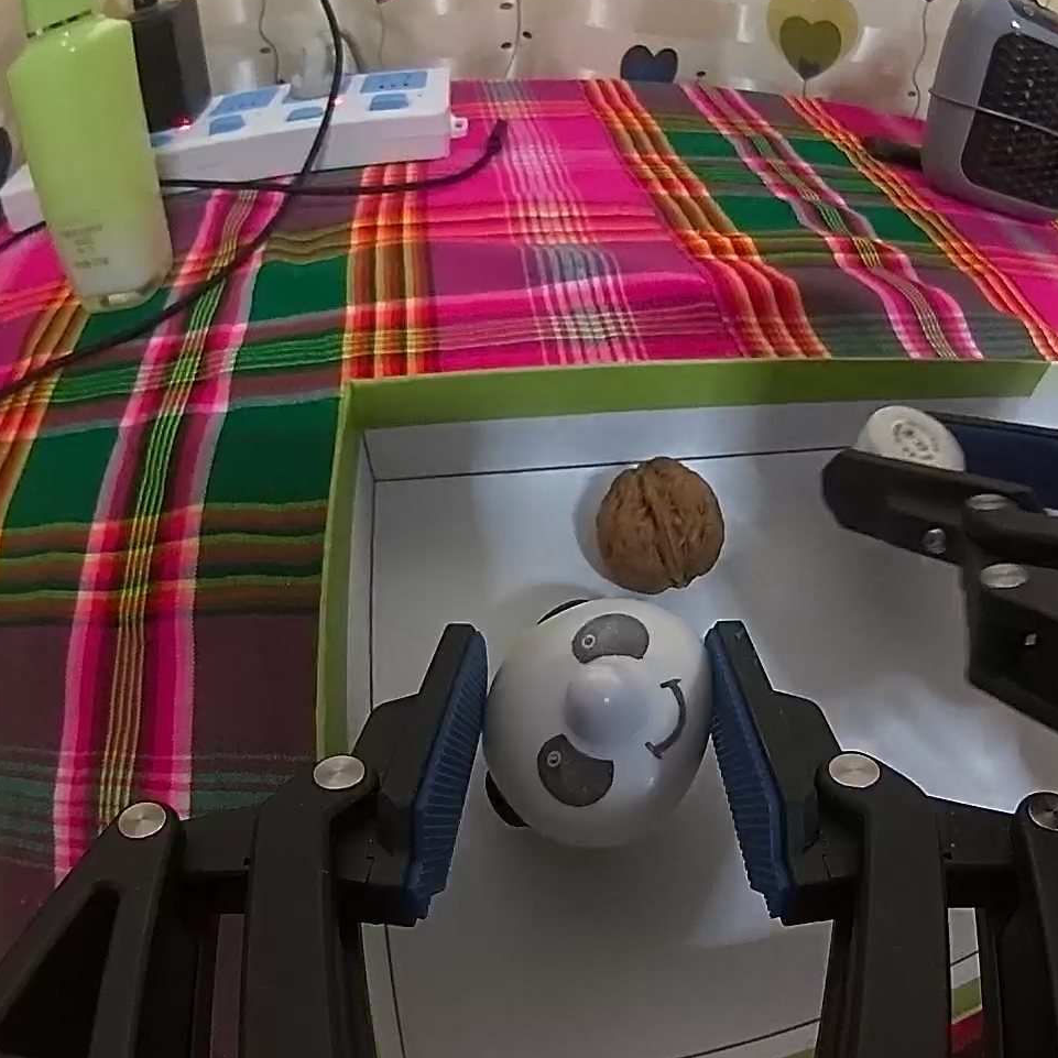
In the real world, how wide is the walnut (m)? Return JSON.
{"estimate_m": 0.029}
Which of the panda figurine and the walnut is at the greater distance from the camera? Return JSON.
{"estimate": "walnut"}
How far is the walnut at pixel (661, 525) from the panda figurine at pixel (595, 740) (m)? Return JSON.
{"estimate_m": 0.055}
